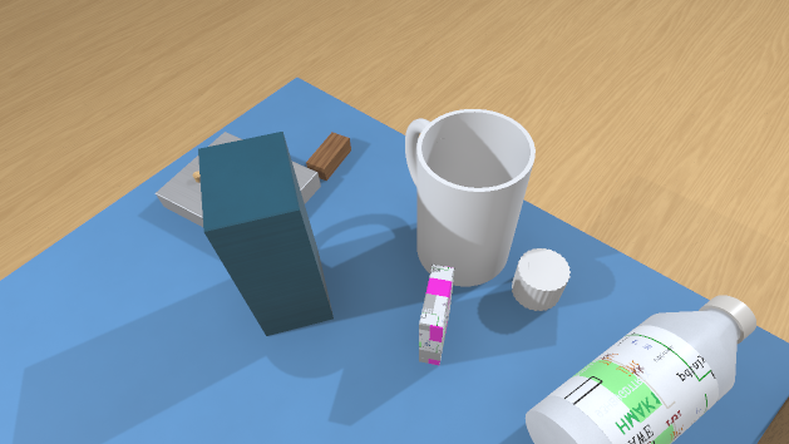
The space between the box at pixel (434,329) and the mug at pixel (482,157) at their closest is 0.9 in.
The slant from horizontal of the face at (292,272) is 90°.
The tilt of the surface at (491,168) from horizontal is 90°.
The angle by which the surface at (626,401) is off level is 0°.
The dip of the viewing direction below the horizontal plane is 51°.
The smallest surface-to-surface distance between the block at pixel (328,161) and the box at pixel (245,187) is 3.0 in.
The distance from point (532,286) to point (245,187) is 7.8 in.
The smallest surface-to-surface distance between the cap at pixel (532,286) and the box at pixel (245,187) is 5.3 in.
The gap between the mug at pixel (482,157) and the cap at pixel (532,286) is 0.4 in.
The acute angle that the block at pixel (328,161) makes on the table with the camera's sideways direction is 62°.
